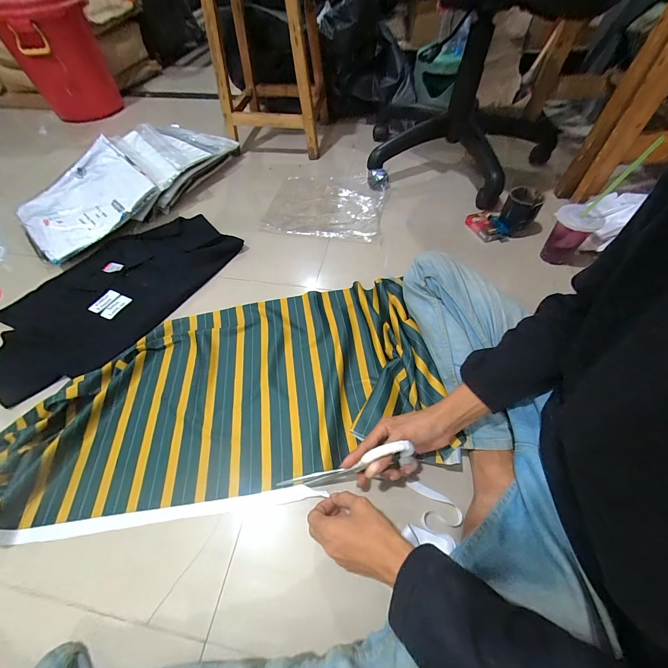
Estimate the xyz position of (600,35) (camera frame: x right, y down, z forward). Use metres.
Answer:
(1.073, -1.201, 1.198)

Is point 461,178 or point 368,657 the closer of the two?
point 368,657

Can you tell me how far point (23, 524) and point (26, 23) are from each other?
60.77 inches

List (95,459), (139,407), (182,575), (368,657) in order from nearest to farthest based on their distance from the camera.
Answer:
(368,657) → (182,575) → (95,459) → (139,407)

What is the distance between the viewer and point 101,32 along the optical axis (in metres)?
1.433

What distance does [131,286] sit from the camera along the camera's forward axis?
71.6cm

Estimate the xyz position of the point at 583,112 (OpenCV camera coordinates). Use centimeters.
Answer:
(103.3, -92.2, 123.8)

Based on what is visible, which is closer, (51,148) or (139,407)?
(139,407)

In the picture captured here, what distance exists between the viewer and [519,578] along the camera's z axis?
325 mm

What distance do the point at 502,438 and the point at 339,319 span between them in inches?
14.59

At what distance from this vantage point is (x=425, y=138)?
0.926m

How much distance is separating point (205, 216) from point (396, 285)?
60.7cm

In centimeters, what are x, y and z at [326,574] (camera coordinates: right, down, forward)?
(-1.0, 32.2, 40.7)

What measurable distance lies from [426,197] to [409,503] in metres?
0.841

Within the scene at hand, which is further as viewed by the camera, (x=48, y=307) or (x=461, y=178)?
(x=461, y=178)

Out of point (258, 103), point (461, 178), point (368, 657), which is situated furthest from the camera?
point (258, 103)

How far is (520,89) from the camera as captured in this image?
4.163 feet

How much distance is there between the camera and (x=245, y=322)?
63.4 cm

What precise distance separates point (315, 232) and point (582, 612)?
78.9cm

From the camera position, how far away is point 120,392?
1.821 ft

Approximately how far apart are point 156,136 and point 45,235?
1.385ft

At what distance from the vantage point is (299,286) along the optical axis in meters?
0.713

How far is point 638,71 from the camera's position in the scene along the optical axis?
665mm
